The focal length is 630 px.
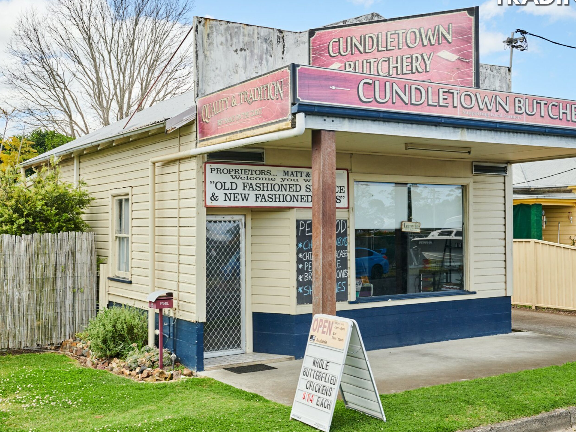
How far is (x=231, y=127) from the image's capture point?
25.7ft

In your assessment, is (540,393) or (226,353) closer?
(540,393)

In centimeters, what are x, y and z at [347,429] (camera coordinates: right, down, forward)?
(56, 201, 586)

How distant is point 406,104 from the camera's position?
7441 mm

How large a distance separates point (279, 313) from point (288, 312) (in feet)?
0.49

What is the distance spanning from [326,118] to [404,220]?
419 cm

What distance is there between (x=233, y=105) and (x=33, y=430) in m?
4.21

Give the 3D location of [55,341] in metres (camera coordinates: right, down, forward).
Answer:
(-3.93, 2.12, 10.74)

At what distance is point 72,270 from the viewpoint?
11078 millimetres

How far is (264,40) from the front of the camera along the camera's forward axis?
981 cm

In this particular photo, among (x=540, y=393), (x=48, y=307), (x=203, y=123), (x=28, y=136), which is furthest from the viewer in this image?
(x=28, y=136)

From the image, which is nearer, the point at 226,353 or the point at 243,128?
the point at 243,128

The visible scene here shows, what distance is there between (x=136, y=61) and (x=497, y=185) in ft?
71.5

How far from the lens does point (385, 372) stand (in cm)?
839

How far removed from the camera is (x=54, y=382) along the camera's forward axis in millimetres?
8070

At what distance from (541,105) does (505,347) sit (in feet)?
13.0

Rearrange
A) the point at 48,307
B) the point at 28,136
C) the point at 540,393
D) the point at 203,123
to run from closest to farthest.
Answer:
the point at 540,393 → the point at 203,123 → the point at 48,307 → the point at 28,136

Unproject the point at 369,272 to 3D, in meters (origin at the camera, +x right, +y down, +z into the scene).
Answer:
(1.32, 0.92, 10.16)

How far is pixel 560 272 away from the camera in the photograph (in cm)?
1428

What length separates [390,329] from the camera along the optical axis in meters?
10.1

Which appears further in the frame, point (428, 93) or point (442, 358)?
point (442, 358)

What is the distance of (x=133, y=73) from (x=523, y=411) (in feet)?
85.7

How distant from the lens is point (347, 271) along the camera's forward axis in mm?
9849
